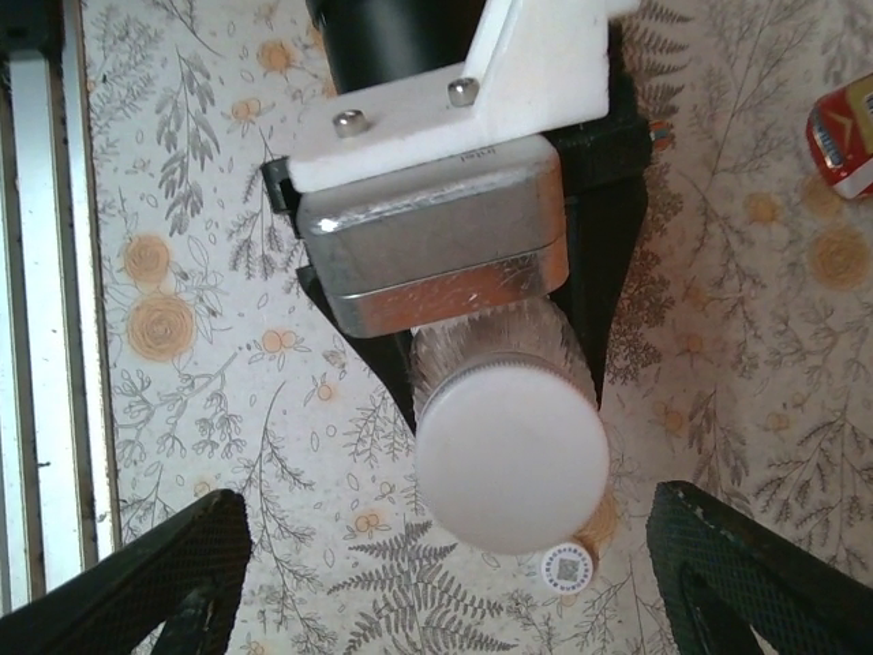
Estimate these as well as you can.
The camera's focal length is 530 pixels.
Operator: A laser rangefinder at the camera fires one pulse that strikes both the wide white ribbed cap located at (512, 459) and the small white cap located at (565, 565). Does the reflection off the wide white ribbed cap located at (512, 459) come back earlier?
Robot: yes
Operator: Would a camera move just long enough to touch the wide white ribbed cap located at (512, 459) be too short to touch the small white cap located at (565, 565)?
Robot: yes
